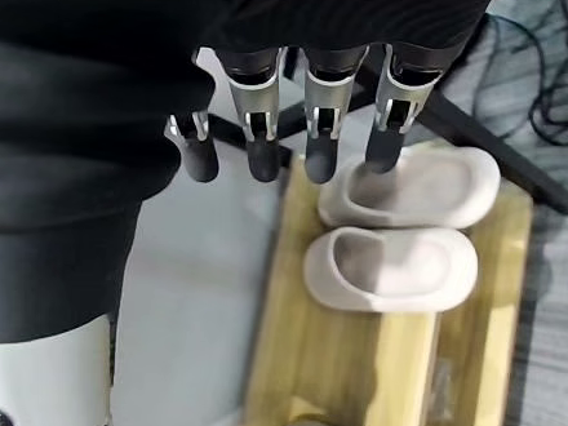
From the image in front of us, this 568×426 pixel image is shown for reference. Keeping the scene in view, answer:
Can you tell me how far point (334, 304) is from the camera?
489 mm

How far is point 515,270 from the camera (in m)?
0.58

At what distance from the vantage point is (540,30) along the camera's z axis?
759 mm

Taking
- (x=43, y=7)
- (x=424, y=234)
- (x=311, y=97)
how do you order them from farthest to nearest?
(x=424, y=234)
(x=311, y=97)
(x=43, y=7)

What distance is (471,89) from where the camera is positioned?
0.84 metres

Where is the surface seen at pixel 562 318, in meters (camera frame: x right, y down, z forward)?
(0.418, 0.158, 0.587)

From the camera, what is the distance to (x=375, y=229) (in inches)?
19.42

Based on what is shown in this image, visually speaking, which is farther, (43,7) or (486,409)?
(486,409)

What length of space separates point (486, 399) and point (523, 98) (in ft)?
1.73

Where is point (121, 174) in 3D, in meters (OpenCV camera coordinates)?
(-0.023, -0.005, 0.061)

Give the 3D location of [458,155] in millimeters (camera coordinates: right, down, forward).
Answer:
(198, -64, 460)

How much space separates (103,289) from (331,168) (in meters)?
0.15

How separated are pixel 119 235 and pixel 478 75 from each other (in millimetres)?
918

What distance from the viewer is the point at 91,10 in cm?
4.9

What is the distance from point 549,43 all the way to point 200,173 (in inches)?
31.80

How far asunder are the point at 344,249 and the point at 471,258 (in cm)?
14.3

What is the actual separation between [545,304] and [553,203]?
0.16 m

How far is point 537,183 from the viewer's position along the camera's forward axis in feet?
1.89

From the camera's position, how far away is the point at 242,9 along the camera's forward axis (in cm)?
6.6

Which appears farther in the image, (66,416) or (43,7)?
(66,416)

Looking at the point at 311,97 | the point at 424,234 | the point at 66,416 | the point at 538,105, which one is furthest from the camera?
the point at 538,105

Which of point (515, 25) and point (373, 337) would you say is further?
point (515, 25)

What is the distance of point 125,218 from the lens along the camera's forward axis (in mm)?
69
